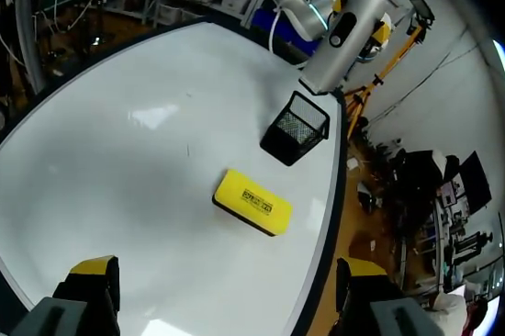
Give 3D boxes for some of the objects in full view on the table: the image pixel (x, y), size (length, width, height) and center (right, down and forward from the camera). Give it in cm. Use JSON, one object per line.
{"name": "yellow whiteboard eraser", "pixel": [243, 198], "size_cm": [11.3, 5.6, 1.7], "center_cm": [0.2, 5.4, 27.2]}

